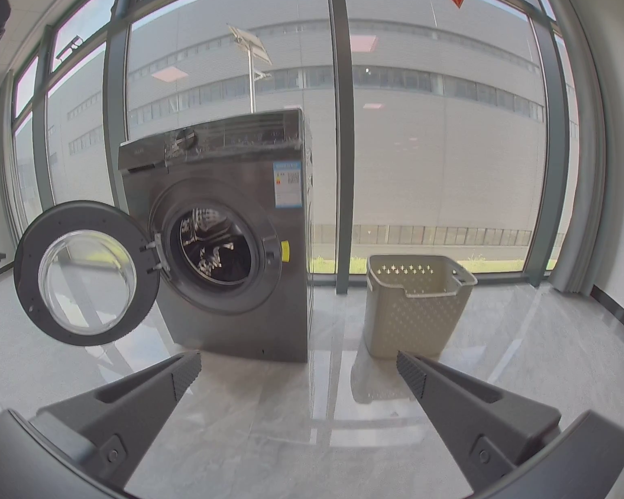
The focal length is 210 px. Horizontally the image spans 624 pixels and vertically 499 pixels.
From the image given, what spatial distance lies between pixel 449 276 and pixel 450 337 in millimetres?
293

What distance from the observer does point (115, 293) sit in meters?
0.43

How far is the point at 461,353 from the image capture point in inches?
28.97

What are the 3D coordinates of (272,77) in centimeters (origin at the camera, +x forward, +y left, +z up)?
(89.3, 18.8, 89.5)

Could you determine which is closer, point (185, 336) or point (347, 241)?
point (185, 336)

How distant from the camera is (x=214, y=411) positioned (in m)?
0.53

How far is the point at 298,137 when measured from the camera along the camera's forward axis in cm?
43.7

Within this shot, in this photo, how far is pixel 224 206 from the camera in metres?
0.52

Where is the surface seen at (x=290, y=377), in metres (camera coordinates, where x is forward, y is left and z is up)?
(0.688, 0.070, -0.462)

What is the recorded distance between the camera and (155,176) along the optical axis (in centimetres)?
48.6

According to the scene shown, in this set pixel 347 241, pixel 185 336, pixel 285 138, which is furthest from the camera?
pixel 347 241

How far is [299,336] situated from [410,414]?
17.69 inches

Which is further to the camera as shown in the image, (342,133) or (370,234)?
(370,234)

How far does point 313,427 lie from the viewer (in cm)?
51.4

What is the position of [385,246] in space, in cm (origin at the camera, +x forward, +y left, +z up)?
(118.9, -42.2, 1.8)

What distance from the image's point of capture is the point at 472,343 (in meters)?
0.77

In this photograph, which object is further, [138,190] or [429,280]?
[429,280]

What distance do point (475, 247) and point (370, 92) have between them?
1102mm

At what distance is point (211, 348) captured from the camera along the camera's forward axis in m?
0.74

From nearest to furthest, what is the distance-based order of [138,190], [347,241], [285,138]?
1. [285,138]
2. [138,190]
3. [347,241]

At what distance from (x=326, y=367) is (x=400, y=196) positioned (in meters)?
0.91

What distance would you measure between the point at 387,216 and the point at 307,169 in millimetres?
743

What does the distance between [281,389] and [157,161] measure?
813 millimetres
